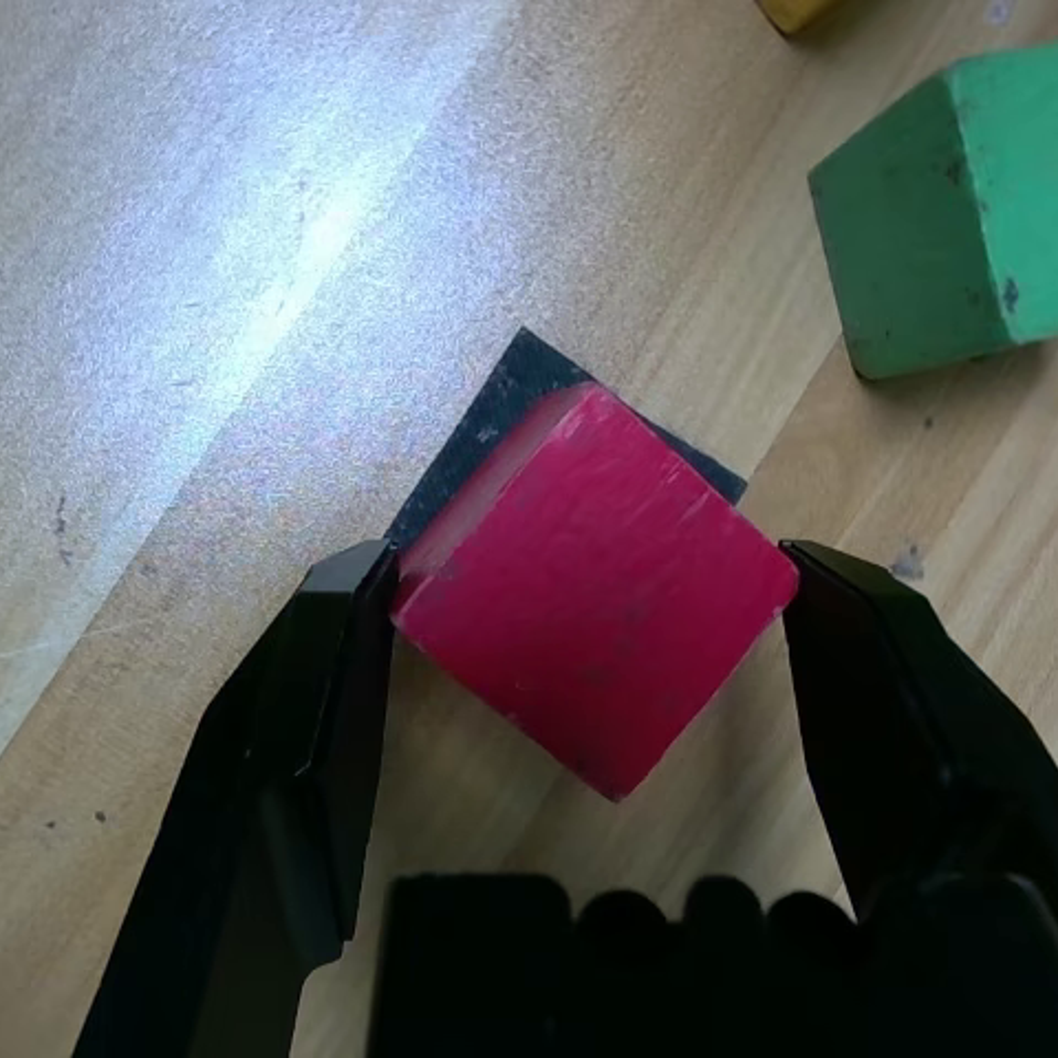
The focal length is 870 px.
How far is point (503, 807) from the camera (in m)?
0.148
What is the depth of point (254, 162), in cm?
13.9
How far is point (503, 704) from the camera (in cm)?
11.3
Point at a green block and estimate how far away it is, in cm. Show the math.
Position in the image: (1037, 197)
Edges: (990, 56), (1056, 333)
Span in pixels = √((1056 − 990)² + (333 − 56)²) = 285 px
Physical span ≈ 3.9 cm
Depth = focal length × physical span ÷ span in pixels = 870 × 3.9 ÷ 285 = 11.9 cm
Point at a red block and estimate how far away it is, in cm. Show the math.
Position in the image: (585, 585)
Edges: (492, 705), (690, 468)
Span in pixels = √((690 − 492)² + (705 − 468)²) = 309 px
Physical span ≈ 3.9 cm
Depth = focal length × physical span ÷ span in pixels = 870 × 3.9 ÷ 309 = 11.0 cm
